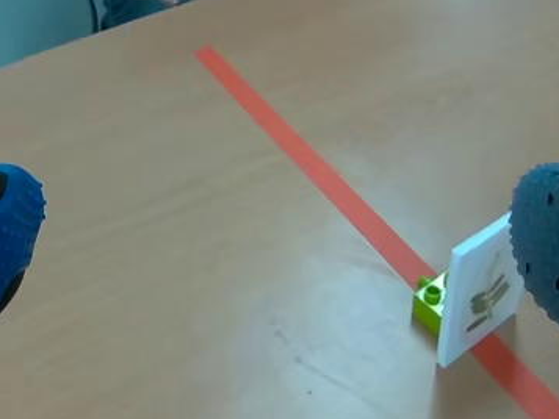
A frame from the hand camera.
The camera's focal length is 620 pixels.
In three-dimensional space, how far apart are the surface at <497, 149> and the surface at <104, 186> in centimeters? 30.4
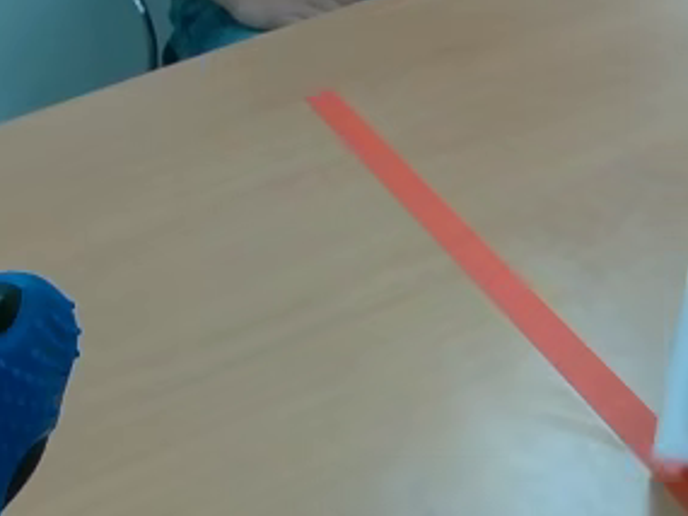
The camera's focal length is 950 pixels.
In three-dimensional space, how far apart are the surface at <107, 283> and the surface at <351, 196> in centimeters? 14.0
